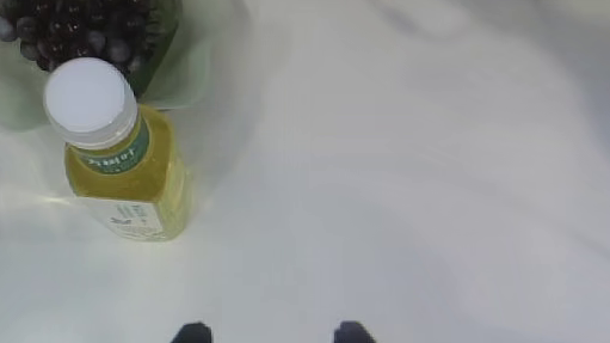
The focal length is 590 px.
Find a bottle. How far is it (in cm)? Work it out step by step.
Pixel: (125, 171)
Edges: (66, 167), (172, 133)
Size in pixels = √((172 − 66)² + (167 − 133)²) = 111 px
True size ≈ 6.3 cm
Distance = focal length × true size / size in pixels = 590 × 6.3 / 111 = 33.5 cm
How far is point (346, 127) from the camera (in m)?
0.496
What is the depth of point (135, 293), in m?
0.455
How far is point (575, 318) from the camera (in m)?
0.462
